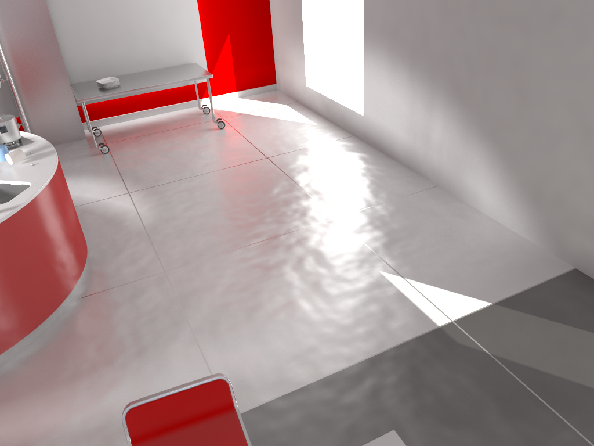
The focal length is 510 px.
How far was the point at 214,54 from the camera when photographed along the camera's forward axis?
7.07 metres

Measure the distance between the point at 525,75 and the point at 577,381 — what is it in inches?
80.7

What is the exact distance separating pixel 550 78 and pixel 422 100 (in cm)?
140

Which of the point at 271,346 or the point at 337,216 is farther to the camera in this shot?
the point at 337,216

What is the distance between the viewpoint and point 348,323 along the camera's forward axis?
3.32 metres

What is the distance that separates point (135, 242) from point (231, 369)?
174cm

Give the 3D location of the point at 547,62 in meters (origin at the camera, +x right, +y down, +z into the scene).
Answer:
(1.66, -1.06, 3.40)

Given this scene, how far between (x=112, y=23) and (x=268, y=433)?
5261 mm

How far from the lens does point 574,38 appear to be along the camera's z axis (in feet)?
10.4

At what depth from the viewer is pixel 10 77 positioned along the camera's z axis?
5577 millimetres

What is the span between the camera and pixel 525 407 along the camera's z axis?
8.85ft

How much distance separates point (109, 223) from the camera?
462 cm

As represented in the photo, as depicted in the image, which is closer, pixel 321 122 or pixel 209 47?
pixel 321 122

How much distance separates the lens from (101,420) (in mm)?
2795

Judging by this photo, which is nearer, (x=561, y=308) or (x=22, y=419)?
(x=22, y=419)

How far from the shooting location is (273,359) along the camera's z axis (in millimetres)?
3099

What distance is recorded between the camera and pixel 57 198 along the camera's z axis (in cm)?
352

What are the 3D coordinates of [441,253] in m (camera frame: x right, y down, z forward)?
(1.10, 0.23, 3.91)

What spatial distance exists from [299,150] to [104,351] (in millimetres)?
3215

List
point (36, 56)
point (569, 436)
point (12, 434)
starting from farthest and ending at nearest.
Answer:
point (36, 56) → point (12, 434) → point (569, 436)

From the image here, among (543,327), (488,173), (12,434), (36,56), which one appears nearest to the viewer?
(12,434)

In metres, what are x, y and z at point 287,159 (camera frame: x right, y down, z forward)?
(-0.10, -0.69, 5.56)

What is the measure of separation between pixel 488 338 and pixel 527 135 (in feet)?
5.06
